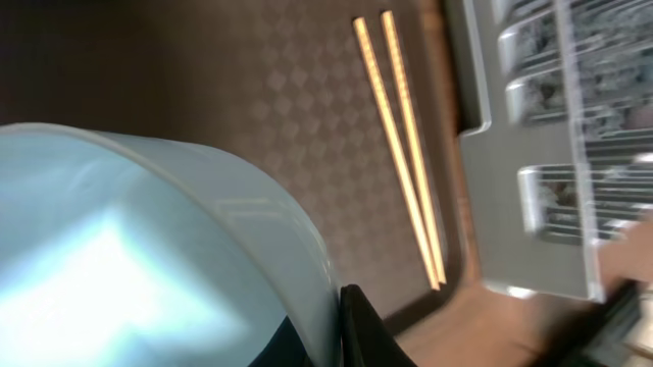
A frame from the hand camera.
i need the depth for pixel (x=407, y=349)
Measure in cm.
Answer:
I'd estimate 29.4 cm.
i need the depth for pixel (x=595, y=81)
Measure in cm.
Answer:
I'd estimate 39.9 cm.
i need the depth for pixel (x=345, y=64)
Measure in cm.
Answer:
I'd estimate 25.7 cm.
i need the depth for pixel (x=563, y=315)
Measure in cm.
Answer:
I'd estimate 40.8 cm.
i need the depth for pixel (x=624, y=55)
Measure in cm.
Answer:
I'd estimate 42.2 cm.
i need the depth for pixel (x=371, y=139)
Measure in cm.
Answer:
I'd estimate 27.0 cm.
